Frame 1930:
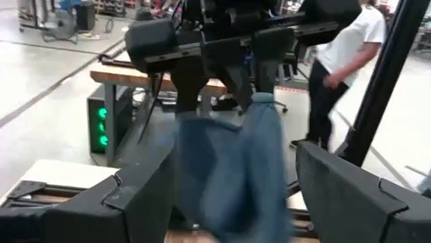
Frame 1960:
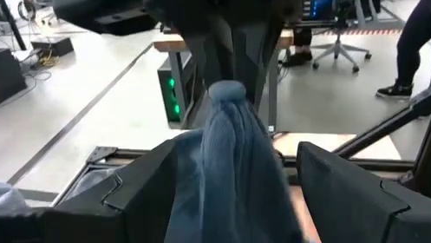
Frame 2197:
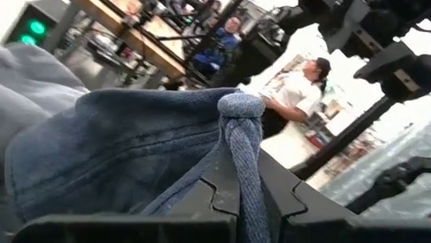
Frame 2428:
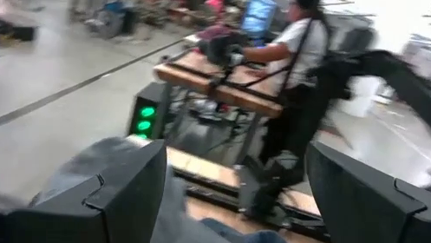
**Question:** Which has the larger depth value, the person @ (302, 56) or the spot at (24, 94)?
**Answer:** Looks like the spot at (24, 94).

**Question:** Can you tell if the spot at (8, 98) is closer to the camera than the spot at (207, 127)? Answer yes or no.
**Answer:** Yes

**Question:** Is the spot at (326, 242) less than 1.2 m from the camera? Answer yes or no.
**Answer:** Yes

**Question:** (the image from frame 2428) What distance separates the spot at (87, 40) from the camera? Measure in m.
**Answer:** Depth: 4.6 m.

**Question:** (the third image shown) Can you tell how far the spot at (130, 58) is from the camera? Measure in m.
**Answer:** 2.9 m, roughly.

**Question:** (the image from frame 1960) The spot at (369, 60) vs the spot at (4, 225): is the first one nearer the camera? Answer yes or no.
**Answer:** No

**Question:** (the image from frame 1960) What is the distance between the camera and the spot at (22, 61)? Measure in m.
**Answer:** Looks like 3.4 m.

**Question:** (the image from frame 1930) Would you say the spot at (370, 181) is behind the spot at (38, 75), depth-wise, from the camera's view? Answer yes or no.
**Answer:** No

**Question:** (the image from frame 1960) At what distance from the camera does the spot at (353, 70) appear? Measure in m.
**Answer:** Approximately 2.9 m.

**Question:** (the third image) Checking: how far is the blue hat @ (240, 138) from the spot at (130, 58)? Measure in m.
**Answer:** About 3.0 m.

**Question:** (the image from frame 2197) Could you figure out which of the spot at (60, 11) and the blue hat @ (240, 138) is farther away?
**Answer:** The spot at (60, 11), I'd say.

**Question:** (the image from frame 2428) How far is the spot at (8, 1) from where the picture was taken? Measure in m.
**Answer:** 4.0 m.

